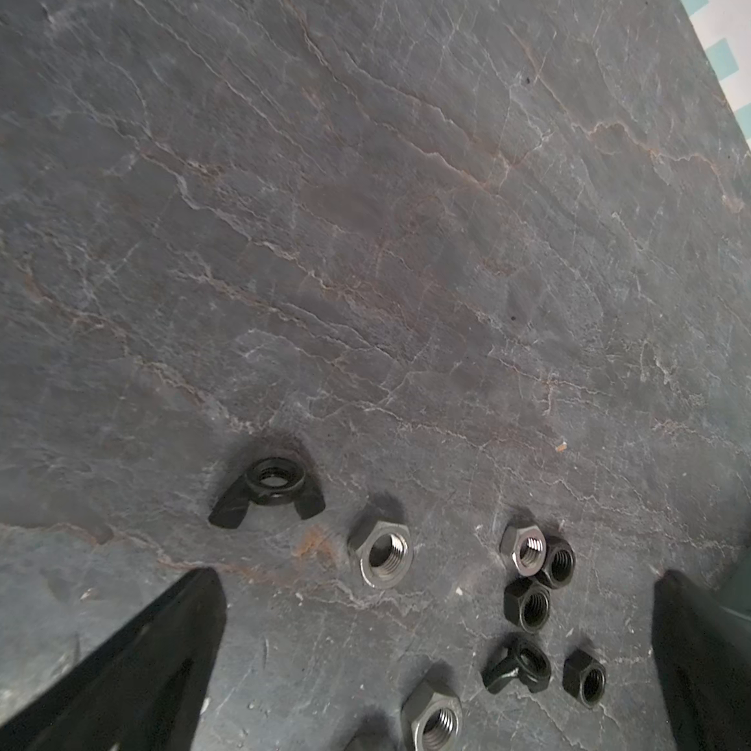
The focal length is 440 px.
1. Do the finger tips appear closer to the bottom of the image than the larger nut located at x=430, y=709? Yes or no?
No.
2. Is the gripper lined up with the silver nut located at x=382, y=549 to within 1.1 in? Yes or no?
No.
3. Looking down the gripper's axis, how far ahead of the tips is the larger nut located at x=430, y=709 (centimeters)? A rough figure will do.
Around 4 cm.
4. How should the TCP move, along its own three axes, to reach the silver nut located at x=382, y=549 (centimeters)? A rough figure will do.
2 cm left, 6 cm down, 7 cm forward.
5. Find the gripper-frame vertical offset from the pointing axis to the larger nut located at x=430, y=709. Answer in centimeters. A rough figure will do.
12 cm down.
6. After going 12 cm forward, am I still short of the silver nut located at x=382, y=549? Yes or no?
No.
